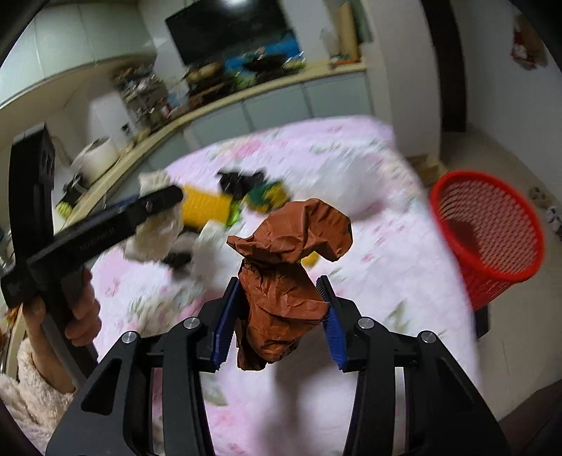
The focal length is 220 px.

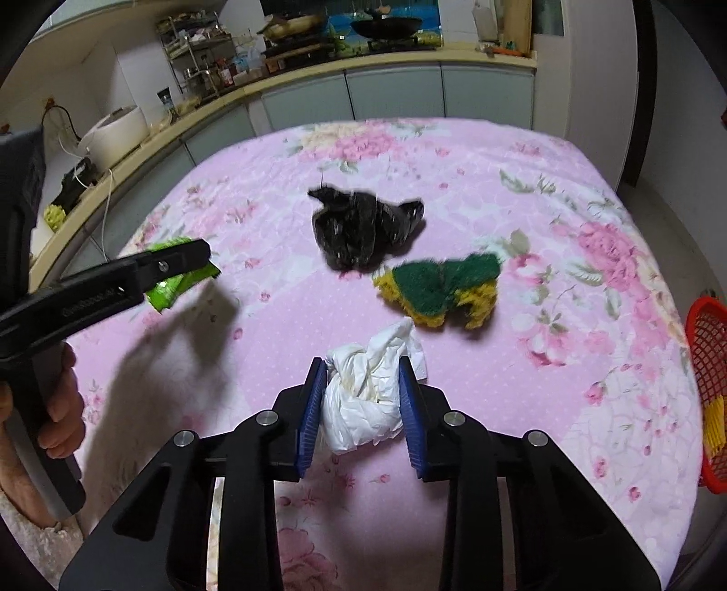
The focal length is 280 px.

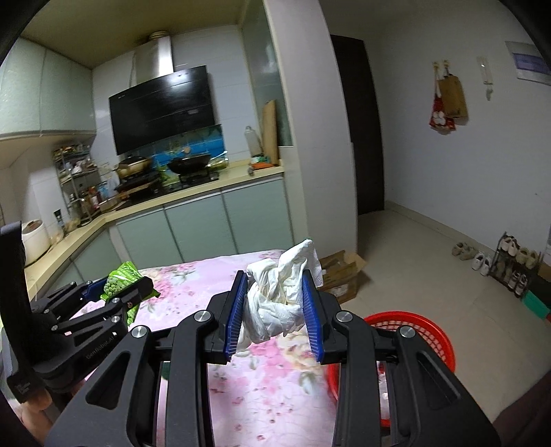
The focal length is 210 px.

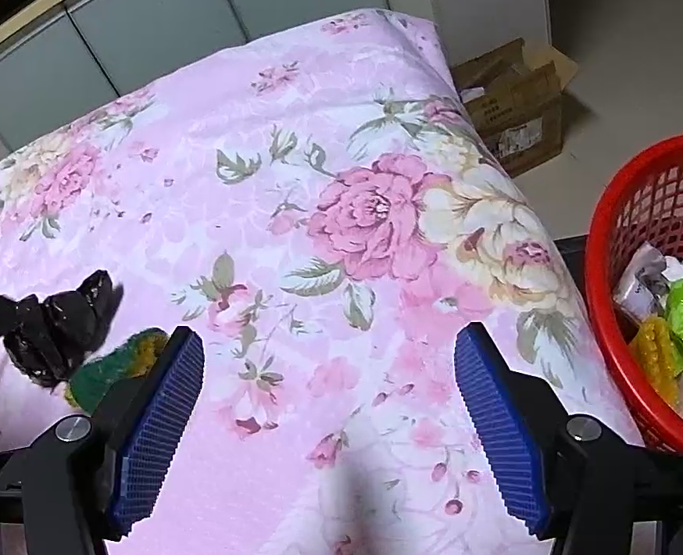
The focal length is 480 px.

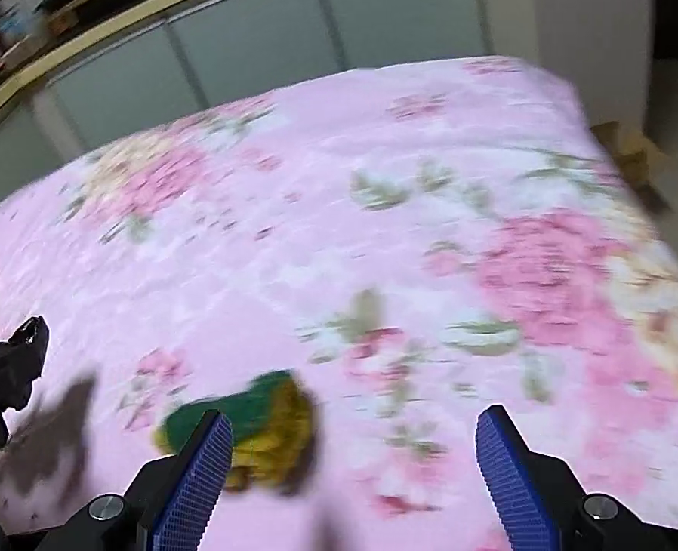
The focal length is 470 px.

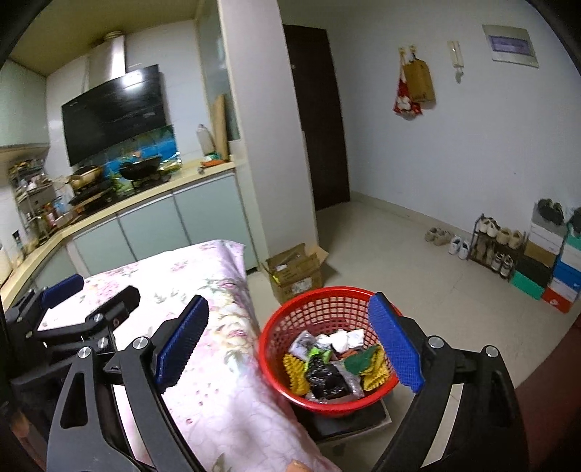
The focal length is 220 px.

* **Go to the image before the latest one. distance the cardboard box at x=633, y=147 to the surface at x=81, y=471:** 46.5 inches
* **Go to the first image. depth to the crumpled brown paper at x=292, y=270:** 4.2 inches
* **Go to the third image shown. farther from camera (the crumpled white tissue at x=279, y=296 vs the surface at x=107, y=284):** the surface at x=107, y=284
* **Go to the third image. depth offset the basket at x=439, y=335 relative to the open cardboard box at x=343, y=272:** -34.5 inches
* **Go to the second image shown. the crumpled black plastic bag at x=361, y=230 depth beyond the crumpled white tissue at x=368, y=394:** 2.2 inches
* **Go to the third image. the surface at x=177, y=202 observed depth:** 45.6 inches
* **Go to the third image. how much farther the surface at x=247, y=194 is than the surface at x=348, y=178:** 6.6 inches
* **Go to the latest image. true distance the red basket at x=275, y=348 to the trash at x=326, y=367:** 3.4 inches
